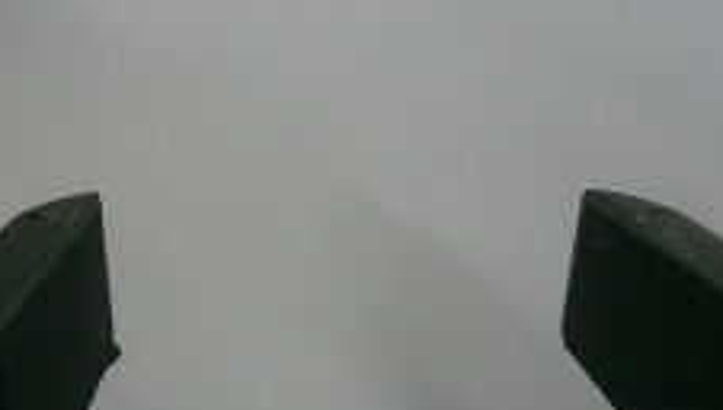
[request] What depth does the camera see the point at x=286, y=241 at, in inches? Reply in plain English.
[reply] The point at x=286, y=241 sits about 7.7 in away.
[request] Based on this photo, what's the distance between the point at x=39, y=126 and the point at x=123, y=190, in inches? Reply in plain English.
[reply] It's about 2.1 in.
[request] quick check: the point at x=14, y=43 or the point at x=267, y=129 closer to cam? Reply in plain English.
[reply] The point at x=267, y=129 is the nearer one.
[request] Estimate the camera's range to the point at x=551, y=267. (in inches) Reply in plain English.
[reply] I'd say 6.9 in.
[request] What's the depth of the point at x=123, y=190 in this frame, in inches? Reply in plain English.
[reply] It's about 8.6 in away.
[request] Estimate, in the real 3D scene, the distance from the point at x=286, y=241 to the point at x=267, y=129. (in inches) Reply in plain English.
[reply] About 1.7 in apart.
